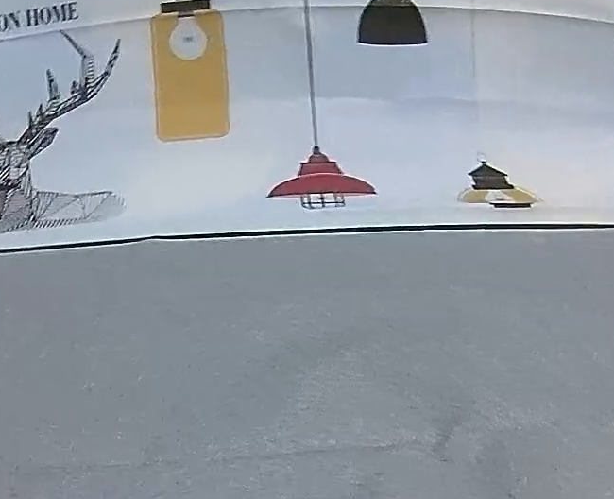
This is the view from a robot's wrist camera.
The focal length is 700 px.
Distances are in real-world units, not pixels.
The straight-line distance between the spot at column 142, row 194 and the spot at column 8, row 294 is one hundred forty-nine millimetres.
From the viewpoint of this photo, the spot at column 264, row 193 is five hundred fifty-nine millimetres away.
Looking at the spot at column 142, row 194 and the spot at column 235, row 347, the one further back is the spot at column 142, row 194.
